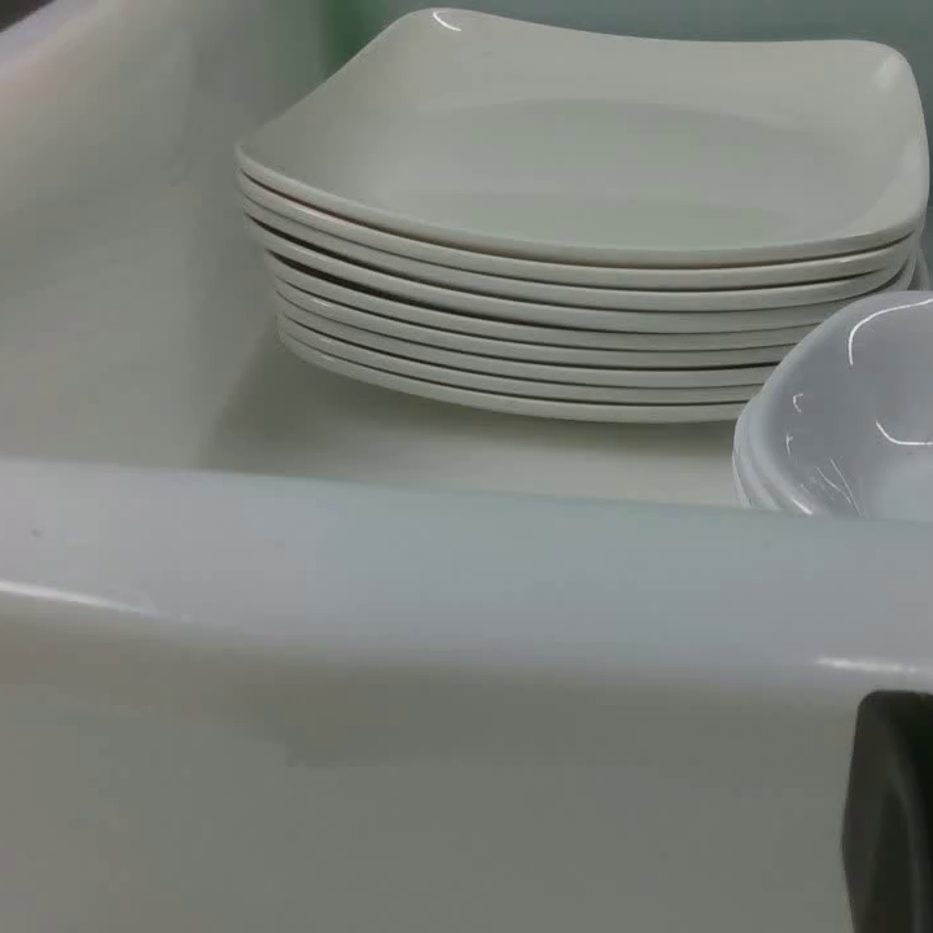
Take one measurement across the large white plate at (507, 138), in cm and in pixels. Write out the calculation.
Actual size ≈ 23.1 cm
Edge pixels: (276, 118), (927, 168)
Apparent size = √((927 - 276)² + (168 - 118)²) = 653 px
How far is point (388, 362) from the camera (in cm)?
39.7
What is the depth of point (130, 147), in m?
0.355
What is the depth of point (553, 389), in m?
0.389
